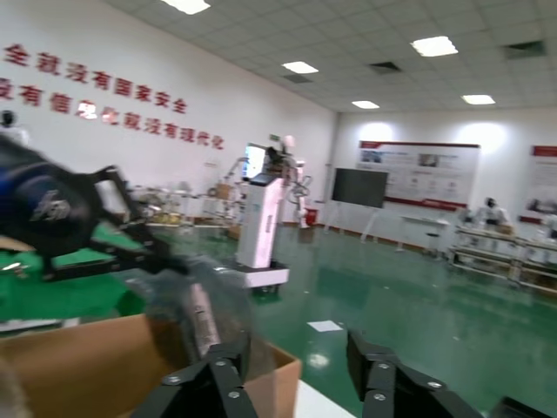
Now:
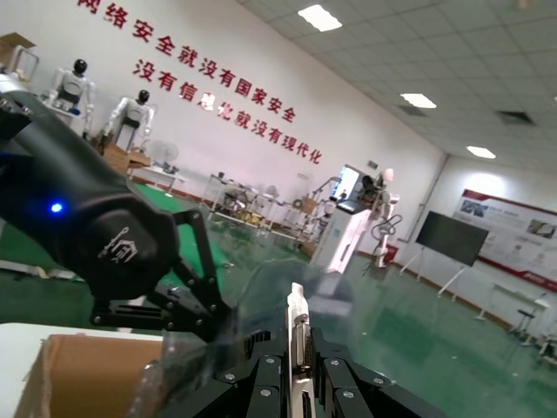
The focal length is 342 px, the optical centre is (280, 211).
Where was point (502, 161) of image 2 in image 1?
[385, 109]
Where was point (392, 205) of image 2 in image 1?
[299, 169]
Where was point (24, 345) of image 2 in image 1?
out of view
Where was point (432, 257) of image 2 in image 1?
[349, 209]
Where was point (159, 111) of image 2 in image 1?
[33, 130]
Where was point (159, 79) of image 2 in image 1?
[22, 95]
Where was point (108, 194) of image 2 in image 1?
[25, 164]
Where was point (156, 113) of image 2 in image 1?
[30, 134]
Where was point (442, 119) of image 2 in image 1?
[325, 81]
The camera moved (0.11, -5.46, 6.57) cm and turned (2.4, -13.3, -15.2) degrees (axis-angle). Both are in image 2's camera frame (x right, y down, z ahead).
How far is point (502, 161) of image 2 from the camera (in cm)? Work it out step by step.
In image 1: (385, 109)
Lens distortion: small
With the camera's turn undone = (385, 109) rotated by (-2.4, 13.3, 15.2) degrees = (503, 159)
Shift in y = 159 - 161 = -2 px, too small to triangulate
Depth ≈ 705.9 cm
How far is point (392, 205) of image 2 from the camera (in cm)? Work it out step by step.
In image 1: (299, 169)
Lens distortion: small
With the camera's turn undone = (299, 169) rotated by (-2.4, 13.3, 15.2) degrees = (389, 199)
Shift in y = 199 - 205 = -6 px, too small to triangulate
Depth ≈ 322.1 cm
